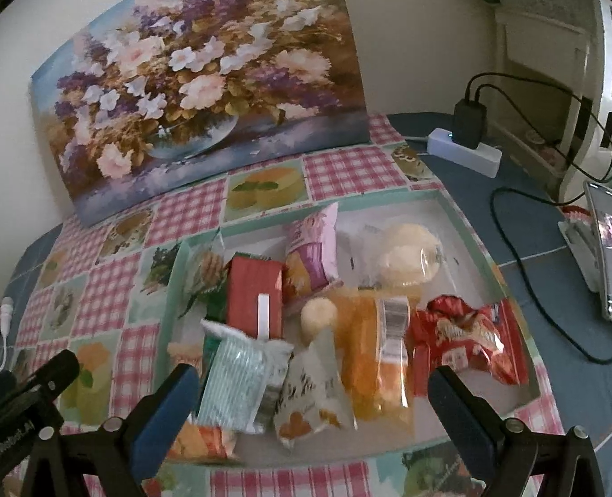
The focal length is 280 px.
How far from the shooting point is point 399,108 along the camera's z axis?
48.9 cm

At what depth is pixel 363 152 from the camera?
1.315 ft

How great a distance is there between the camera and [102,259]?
357 millimetres

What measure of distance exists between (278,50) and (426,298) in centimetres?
38.8

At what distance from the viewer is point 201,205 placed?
0.383 metres

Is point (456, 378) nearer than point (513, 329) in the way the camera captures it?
Yes

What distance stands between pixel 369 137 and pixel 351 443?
1.365ft

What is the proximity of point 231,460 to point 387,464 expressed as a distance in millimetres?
109

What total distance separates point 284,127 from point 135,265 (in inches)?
11.75

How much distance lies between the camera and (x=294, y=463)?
0.150 metres

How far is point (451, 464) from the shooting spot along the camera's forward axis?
12.8 centimetres

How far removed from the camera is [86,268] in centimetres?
35.6

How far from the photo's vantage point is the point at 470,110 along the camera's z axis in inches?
11.42

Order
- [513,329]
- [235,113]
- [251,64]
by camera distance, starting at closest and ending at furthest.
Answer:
[513,329] → [251,64] → [235,113]

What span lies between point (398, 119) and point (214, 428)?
550mm

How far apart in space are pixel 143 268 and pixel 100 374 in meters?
0.150

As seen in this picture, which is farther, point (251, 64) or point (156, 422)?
point (251, 64)

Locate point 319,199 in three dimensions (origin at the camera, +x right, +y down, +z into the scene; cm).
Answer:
(1.7, -6.0, 33.3)

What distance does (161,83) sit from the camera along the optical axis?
338mm

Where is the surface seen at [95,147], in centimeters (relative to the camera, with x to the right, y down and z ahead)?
(-38.4, -20.1, 37.3)

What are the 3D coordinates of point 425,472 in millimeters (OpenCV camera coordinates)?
(84, 151, 129)

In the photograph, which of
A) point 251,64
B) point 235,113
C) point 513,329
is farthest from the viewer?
point 235,113
